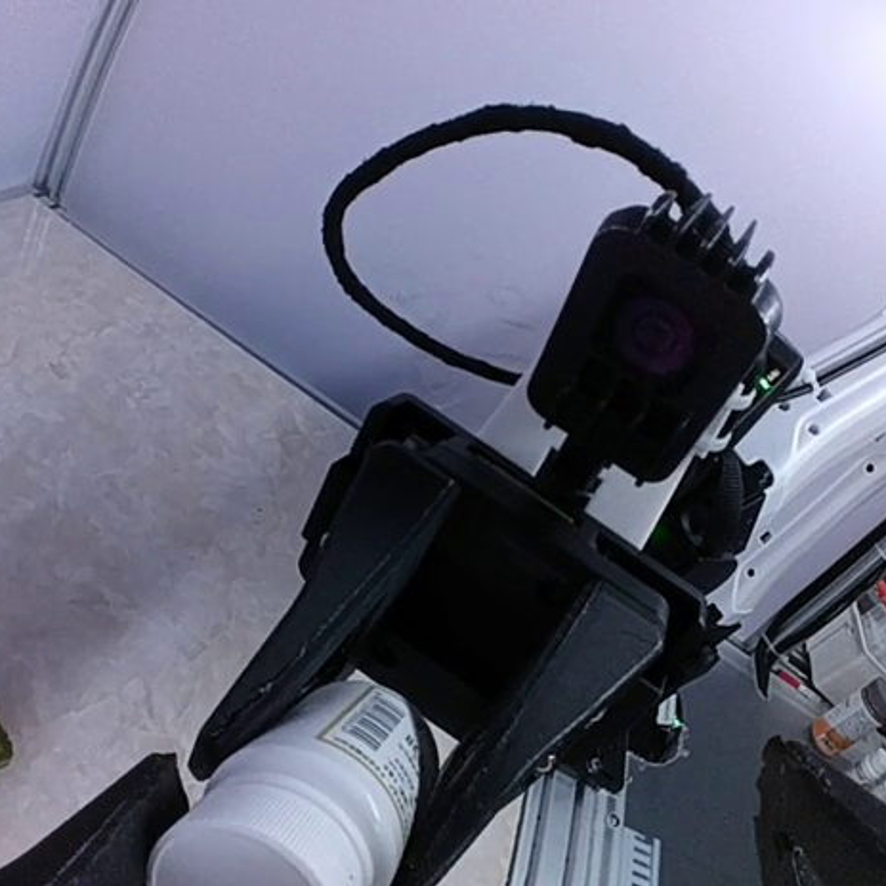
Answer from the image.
| sideways alignment to the white bottle at (300, 822) | 0.02 metres left |
